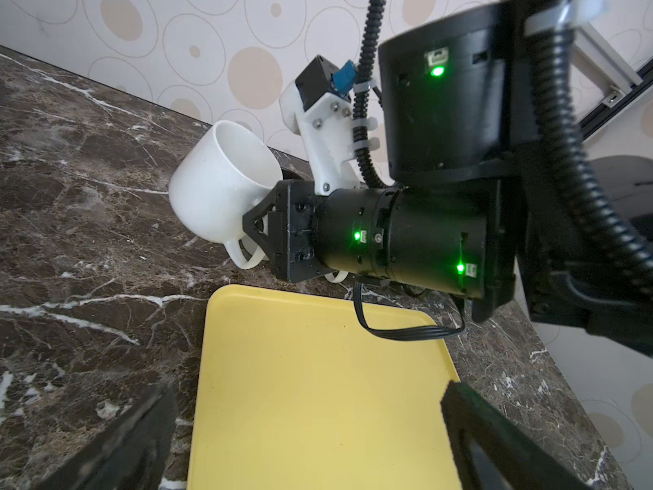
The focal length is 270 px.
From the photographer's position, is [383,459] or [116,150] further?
[116,150]

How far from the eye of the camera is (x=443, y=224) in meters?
0.142

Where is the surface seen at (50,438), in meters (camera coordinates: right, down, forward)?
(-0.212, 0.139, 0.196)

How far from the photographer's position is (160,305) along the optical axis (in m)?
0.290

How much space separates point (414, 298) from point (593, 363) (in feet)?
1.507

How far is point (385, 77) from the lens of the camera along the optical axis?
0.417 ft

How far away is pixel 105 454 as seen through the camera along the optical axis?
0.201ft

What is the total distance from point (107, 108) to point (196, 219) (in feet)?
1.109

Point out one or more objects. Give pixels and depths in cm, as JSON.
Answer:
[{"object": "white mug", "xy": [218, 182], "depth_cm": 23.8}]

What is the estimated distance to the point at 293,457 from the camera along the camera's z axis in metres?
0.270

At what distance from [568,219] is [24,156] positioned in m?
0.512

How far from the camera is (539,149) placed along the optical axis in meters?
0.114

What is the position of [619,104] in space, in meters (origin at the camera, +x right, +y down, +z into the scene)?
(0.668, -0.301, 0.672)

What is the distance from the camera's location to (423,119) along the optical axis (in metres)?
0.122

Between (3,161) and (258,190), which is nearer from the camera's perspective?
(258,190)

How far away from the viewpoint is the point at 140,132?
1.405ft

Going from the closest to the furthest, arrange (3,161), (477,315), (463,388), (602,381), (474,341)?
(463,388) → (477,315) → (3,161) → (474,341) → (602,381)

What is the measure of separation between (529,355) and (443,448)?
36.0 cm
